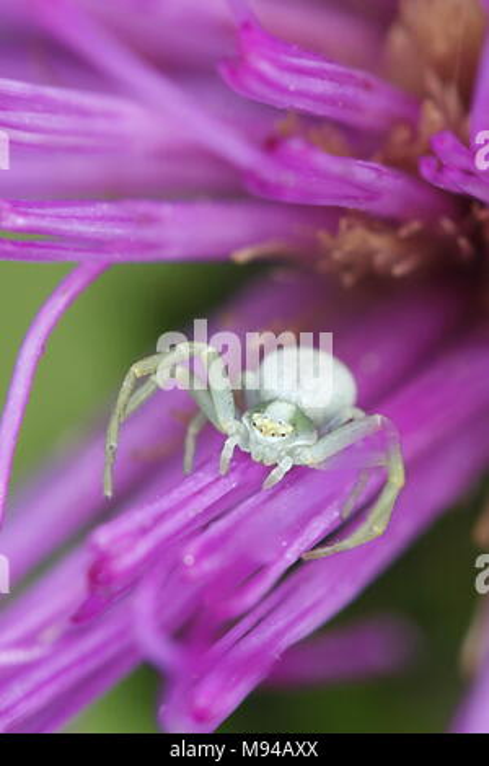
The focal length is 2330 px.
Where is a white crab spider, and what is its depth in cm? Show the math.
Location: (274, 421)
Opposite edges: (127, 375), (401, 466)
Size in pixels = √((401 - 127)² + (466 - 375)²) = 289 px
True size ≈ 1.2 cm
Distance from the camera = focal length · true size / size in pixels = 2330 · 1.2 / 289 = 9.7 cm
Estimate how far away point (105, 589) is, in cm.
9.0
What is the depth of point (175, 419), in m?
0.109
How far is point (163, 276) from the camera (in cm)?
12.0
